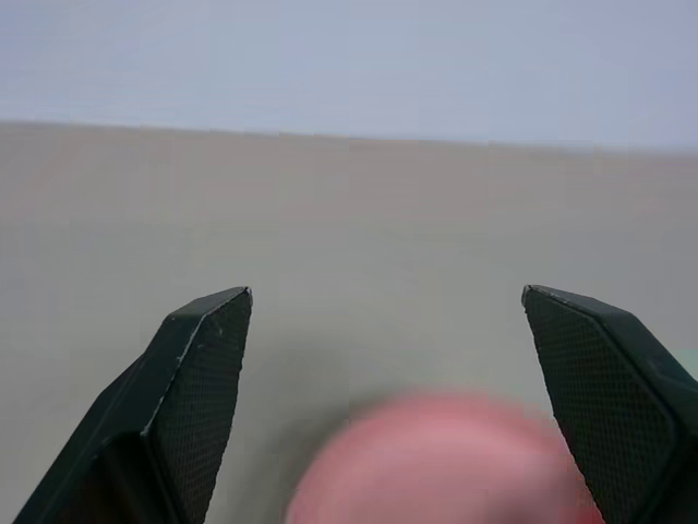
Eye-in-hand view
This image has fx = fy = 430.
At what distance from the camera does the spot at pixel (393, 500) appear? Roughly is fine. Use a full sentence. Measured from the camera, the spot at pixel (393, 500) is 23 centimeters away.
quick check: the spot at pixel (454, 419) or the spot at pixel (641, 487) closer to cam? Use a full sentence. Of the spot at pixel (454, 419) and the spot at pixel (641, 487), the camera is closer to the spot at pixel (641, 487).
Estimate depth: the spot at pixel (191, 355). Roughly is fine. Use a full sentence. The camera sees the spot at pixel (191, 355) at a depth of 7 centimeters.
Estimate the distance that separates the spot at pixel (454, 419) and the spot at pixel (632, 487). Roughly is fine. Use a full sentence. As the crow flies, the spot at pixel (454, 419) to the spot at pixel (632, 487) is 21 centimeters.
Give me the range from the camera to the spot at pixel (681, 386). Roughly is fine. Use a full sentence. The range from the camera to the spot at pixel (681, 386) is 6 centimeters.
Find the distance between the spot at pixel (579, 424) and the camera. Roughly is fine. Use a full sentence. The spot at pixel (579, 424) has a depth from the camera of 8 centimeters.
